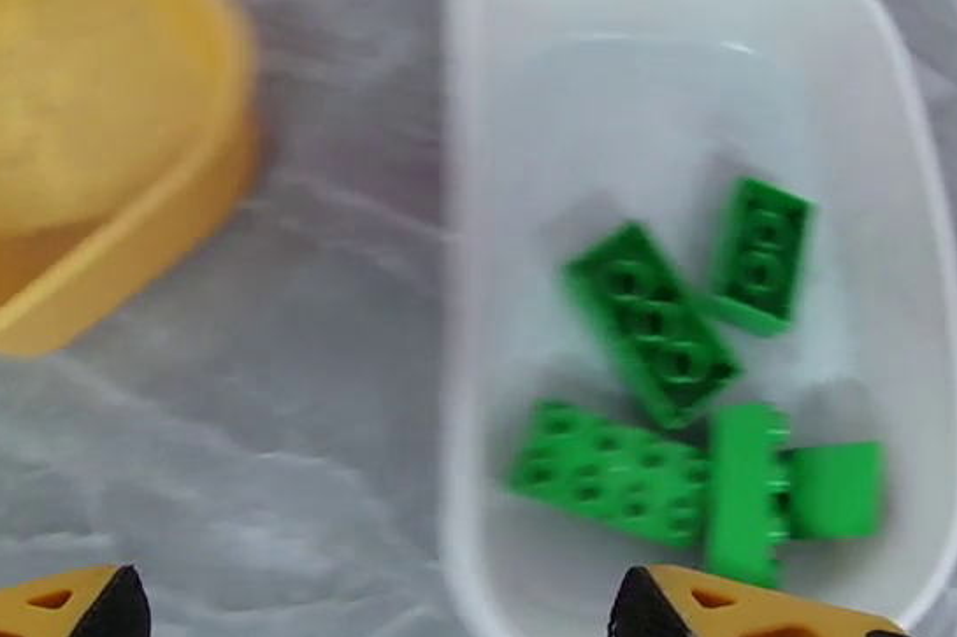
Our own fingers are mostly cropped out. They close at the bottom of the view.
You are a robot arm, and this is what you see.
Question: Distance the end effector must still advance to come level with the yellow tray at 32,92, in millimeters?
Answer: Still 242 millimeters.

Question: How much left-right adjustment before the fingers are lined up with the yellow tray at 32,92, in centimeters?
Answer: Should be 15.4 centimeters left.

